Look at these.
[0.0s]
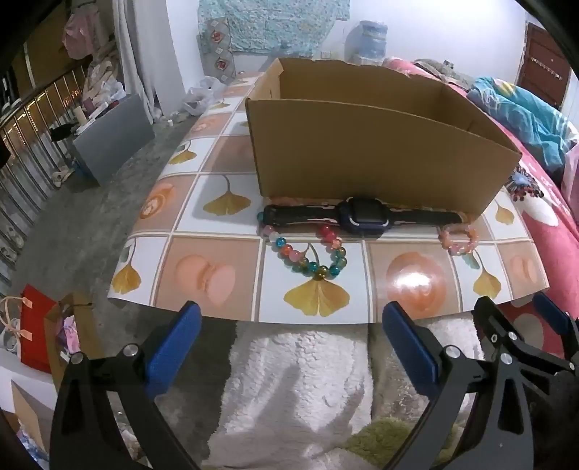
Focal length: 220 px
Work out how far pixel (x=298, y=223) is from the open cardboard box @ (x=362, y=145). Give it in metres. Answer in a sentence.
The distance from pixel (x=298, y=223) to the open cardboard box @ (x=362, y=145) is 0.099m.
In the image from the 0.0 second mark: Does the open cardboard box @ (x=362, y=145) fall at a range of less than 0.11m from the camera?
No.
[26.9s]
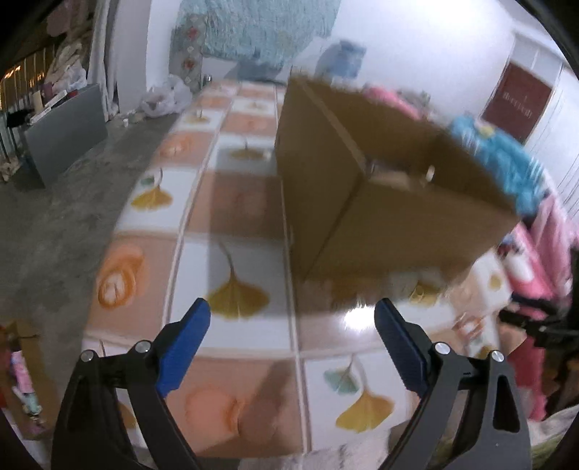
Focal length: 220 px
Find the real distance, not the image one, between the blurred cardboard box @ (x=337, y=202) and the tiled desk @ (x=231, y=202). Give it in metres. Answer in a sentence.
The distance of the blurred cardboard box @ (x=337, y=202) from the tiled desk @ (x=231, y=202) is about 0.131m.
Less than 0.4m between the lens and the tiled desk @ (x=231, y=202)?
Yes.
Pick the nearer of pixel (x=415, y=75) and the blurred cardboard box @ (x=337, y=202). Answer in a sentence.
Of pixel (x=415, y=75) and the blurred cardboard box @ (x=337, y=202), the lower depth value goes to the blurred cardboard box @ (x=337, y=202).
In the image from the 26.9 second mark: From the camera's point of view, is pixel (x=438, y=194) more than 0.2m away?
No.
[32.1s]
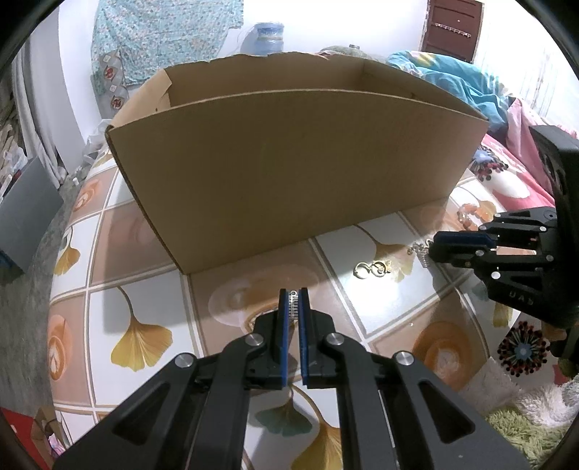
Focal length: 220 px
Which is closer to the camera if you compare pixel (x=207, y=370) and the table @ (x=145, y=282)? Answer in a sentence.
Depth-wise, of pixel (x=207, y=370) and the table @ (x=145, y=282), the nearer is pixel (x=207, y=370).
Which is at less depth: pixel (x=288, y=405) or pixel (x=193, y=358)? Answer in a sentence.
Comparing pixel (x=288, y=405) and pixel (x=193, y=358), the smaller distance from the camera belongs to pixel (x=193, y=358).
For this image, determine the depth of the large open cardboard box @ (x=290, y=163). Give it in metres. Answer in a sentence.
The z-distance from the camera to the large open cardboard box @ (x=290, y=163) is 0.104m.
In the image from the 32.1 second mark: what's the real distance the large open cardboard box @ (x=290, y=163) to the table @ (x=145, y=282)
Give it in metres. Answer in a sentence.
The actual distance between the large open cardboard box @ (x=290, y=163) and the table @ (x=145, y=282) is close to 0.135m.
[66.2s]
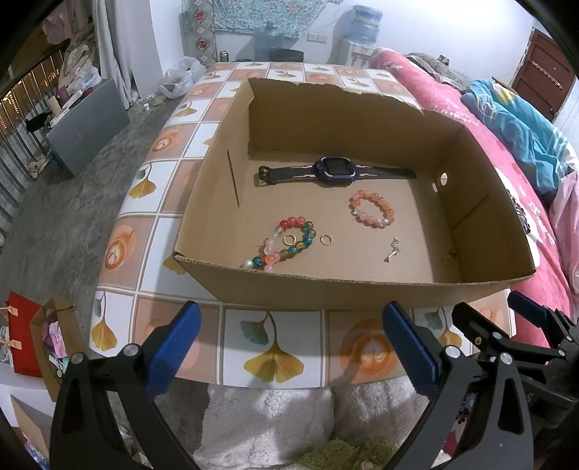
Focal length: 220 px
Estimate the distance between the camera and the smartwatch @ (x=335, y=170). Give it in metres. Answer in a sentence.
The camera's distance to the smartwatch @ (x=335, y=170) comes out to 0.272m.
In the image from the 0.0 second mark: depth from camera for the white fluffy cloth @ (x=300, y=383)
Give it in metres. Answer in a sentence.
The estimated depth of the white fluffy cloth @ (x=300, y=383) from the camera is 0.151m.
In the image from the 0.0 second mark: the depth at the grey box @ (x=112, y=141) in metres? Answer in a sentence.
Along the camera's viewing axis, the grey box @ (x=112, y=141) is 0.986m out.
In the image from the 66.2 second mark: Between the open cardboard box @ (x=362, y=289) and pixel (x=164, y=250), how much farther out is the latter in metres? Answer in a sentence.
Measured from the camera, pixel (x=164, y=250) sits behind the open cardboard box @ (x=362, y=289) by 0.095m.
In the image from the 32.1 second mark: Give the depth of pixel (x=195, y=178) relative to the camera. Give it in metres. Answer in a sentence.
The estimated depth of pixel (x=195, y=178) from the camera is 0.090m.
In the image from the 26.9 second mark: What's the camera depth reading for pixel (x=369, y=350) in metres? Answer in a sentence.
Pixel (x=369, y=350) lies at roughly 0.164m from the camera.
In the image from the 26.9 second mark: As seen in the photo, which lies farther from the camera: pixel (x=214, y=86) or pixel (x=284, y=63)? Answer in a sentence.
Seen from the camera, of pixel (x=214, y=86) and pixel (x=284, y=63) the further one is pixel (x=284, y=63).
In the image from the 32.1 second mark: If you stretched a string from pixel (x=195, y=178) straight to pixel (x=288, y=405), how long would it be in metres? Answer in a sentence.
The straight-line distance between pixel (x=195, y=178) and pixel (x=288, y=405) is 0.130m.
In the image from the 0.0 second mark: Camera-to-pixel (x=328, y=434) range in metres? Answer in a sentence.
Relative to the camera, pixel (x=328, y=434) sits at a depth of 0.129m.
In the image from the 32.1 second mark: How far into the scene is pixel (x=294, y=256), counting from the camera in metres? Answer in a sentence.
Pixel (x=294, y=256) lies at roughly 0.163m from the camera.
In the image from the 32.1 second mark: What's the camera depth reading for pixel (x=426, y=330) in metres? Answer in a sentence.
The z-distance from the camera to pixel (x=426, y=330) is 0.130m.
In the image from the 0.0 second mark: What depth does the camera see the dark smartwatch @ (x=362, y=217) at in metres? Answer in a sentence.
The camera is separated from the dark smartwatch @ (x=362, y=217) by 0.205m.
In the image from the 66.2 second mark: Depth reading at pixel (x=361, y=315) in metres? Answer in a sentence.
The distance from the camera to pixel (x=361, y=315) is 0.208m.
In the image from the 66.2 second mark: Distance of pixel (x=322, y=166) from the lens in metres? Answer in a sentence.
From the look of it, pixel (x=322, y=166) is 0.272m from the camera.
